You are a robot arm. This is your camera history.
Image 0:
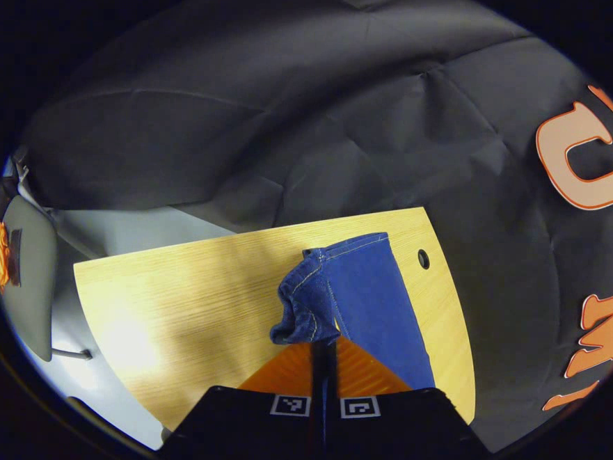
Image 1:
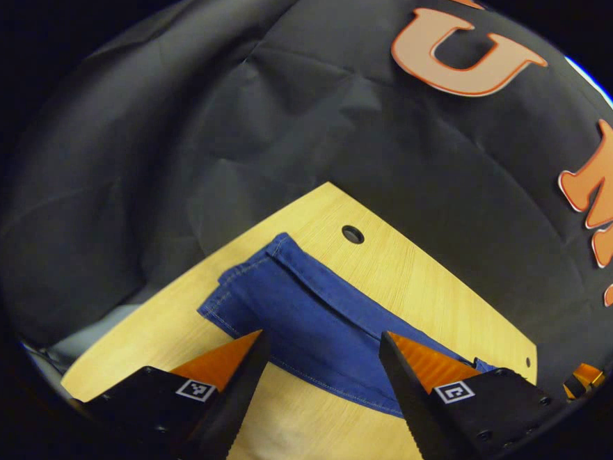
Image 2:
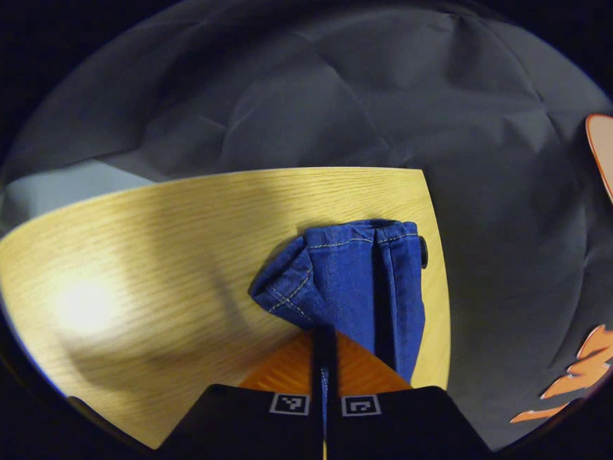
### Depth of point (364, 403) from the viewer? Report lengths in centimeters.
5.5 cm

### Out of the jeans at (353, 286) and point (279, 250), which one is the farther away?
The jeans at (353, 286)

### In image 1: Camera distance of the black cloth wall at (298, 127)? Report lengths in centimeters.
52.0 cm

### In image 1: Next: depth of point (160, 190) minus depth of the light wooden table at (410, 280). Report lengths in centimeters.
7.2 cm

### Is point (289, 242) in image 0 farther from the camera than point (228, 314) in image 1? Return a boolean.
True

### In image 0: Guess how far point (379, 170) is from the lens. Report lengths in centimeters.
65.1 cm

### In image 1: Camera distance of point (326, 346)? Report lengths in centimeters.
24.7 cm

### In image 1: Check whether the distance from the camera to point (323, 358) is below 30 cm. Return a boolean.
True

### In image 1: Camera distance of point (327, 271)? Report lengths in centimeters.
34.7 cm

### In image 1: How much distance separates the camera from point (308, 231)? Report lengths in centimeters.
41.9 cm

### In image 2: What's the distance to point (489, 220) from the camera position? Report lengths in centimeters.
32.7 cm

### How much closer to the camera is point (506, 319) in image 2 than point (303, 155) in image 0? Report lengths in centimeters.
38.7 cm

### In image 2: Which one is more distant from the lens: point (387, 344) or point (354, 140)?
Point (354, 140)

